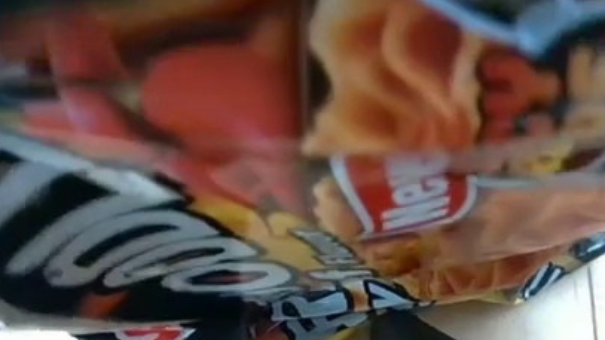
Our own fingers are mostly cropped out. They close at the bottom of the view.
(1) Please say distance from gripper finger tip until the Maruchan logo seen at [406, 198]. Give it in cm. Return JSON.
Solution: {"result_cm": 5.6}
